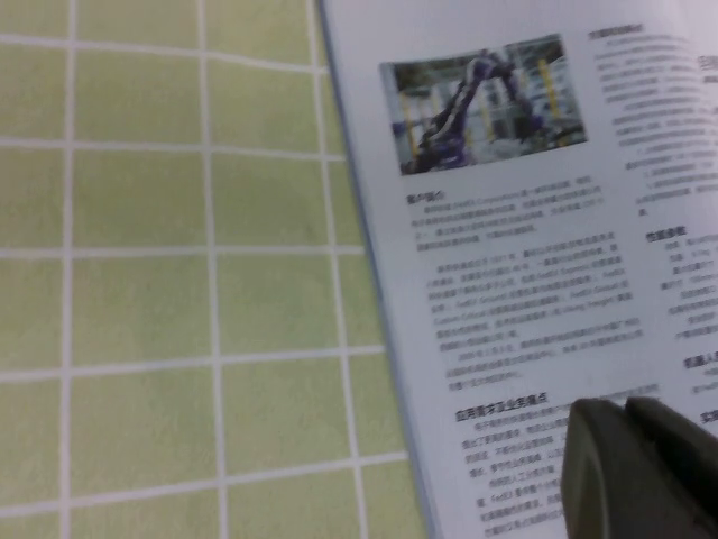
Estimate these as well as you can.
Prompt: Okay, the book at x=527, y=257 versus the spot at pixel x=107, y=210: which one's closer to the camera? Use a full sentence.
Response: The book at x=527, y=257 and the spot at pixel x=107, y=210 differ in depth, and the closer of them is the spot at pixel x=107, y=210.

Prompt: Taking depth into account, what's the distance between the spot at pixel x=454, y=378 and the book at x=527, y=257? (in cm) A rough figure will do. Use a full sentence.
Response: Taking depth into account, the spot at pixel x=454, y=378 and the book at x=527, y=257 are 6 centimeters apart.

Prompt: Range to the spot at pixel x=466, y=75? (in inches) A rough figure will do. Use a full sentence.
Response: In this image, the depth of the spot at pixel x=466, y=75 is roughly 12 inches.

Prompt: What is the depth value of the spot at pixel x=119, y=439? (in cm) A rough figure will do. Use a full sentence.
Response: The z-distance from the camera to the spot at pixel x=119, y=439 is 22 centimeters.

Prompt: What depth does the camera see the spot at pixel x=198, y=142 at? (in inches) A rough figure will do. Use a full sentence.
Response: The spot at pixel x=198, y=142 sits 11 inches from the camera.

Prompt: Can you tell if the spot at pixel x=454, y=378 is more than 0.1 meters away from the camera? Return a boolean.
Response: True

